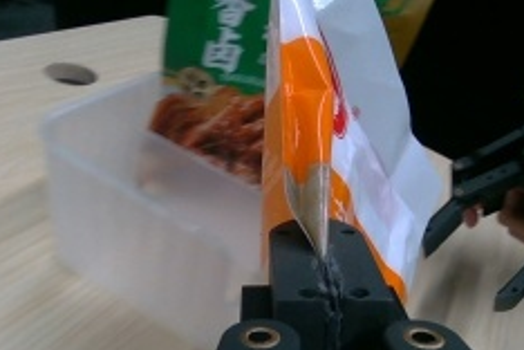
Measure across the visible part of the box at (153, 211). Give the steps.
Physical size: about 10.3 cm
Edge pixels: (81, 274), (208, 164)
Apparent size = sqrt((208 - 81)^2 + (274 - 164)^2) = 168 px
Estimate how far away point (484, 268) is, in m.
0.440
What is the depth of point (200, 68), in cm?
30.1
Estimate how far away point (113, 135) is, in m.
0.312
